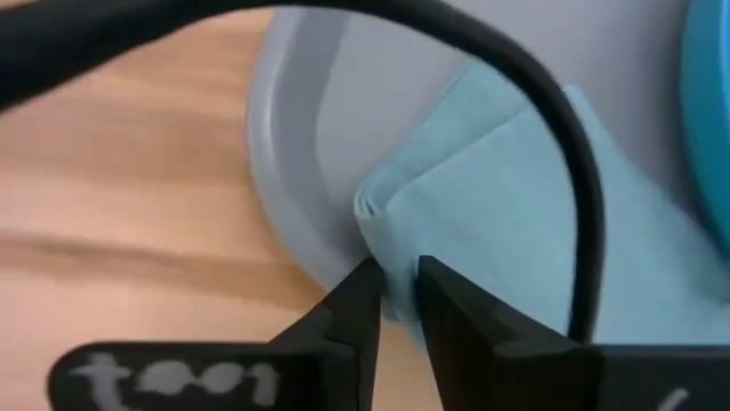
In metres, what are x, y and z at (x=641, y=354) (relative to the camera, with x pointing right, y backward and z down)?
(0.027, -0.036, 0.014)

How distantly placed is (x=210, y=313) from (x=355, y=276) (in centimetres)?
6.4

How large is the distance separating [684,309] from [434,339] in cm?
12.3

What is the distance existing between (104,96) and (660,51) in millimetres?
220

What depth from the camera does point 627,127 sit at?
0.496 feet

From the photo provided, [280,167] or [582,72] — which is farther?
[582,72]

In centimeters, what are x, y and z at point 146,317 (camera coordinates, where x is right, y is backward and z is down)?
(-7.2, -12.0, 3.6)

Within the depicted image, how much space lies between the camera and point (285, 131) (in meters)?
0.119

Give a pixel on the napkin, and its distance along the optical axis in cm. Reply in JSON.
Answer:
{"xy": [514, 195], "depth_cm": 13.6}

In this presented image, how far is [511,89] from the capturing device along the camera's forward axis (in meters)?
0.140

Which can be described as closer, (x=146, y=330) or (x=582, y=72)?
(x=146, y=330)

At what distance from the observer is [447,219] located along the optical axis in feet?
0.427

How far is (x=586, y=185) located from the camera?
0.141 metres

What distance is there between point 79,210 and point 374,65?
0.111 meters

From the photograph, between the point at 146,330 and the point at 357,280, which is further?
the point at 146,330

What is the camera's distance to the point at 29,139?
11.7 cm

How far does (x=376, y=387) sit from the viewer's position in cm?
13.0

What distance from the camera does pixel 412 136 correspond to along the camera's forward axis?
13.4cm
